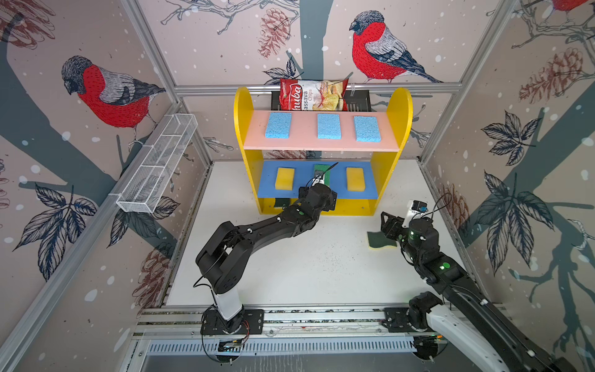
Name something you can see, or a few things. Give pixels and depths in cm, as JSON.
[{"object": "red cassava chips bag", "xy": [329, 95], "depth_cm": 87.7}, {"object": "pink upper shelf board", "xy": [303, 135], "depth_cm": 74.0}]
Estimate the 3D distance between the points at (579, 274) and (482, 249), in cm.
31.2
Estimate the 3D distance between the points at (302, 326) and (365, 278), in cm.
28.1
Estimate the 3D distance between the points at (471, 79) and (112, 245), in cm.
138.8
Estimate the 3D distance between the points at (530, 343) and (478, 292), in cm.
10.4
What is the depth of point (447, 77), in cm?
93.3
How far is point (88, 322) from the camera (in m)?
0.590
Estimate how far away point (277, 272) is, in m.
0.861
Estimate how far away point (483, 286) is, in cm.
86.2
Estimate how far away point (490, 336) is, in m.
0.459
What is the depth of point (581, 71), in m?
0.531
